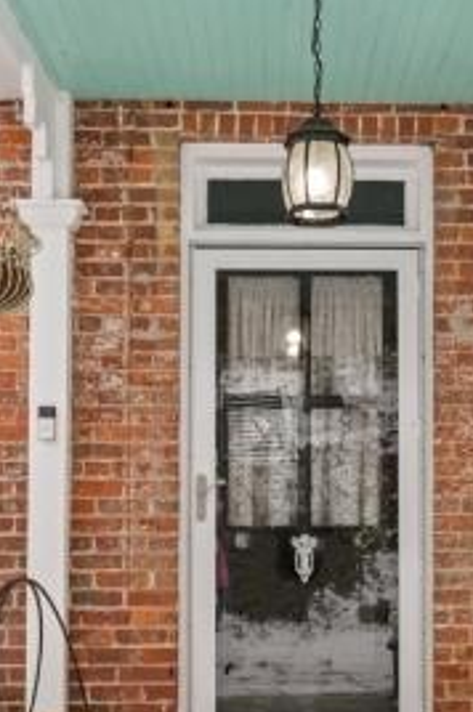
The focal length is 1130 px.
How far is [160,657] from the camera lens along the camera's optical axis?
501 centimetres

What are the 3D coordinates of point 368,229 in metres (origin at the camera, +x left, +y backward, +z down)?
(-0.61, -5.28, -0.57)

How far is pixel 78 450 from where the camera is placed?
5134 mm

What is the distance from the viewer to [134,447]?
5.14 m

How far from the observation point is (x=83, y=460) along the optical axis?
512 centimetres

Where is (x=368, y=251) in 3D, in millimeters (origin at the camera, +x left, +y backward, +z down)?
(-611, -5302, -479)

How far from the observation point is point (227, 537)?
518cm

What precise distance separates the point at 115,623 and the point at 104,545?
0.35 metres

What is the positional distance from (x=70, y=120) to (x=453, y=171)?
1.73 meters

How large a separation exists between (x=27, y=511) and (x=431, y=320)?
2.00m

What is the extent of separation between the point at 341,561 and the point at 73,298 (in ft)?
5.57

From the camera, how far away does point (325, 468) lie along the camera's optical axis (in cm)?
520

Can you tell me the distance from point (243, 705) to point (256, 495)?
0.98 meters

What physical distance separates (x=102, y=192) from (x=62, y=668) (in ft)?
6.96

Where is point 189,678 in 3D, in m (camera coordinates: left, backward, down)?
(0.22, -5.05, 1.47)

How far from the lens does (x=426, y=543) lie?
5085 mm

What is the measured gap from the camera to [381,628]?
513 centimetres

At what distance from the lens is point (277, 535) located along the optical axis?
17.0 ft
